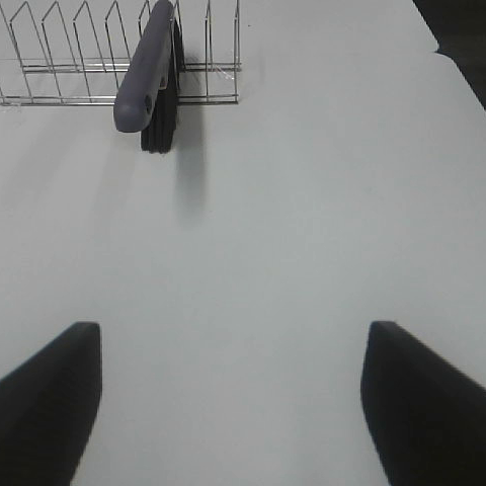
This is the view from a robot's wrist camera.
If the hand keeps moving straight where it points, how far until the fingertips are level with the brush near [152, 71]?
Looks like 0.372 m.
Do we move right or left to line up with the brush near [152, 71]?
Pretty sure it's left.
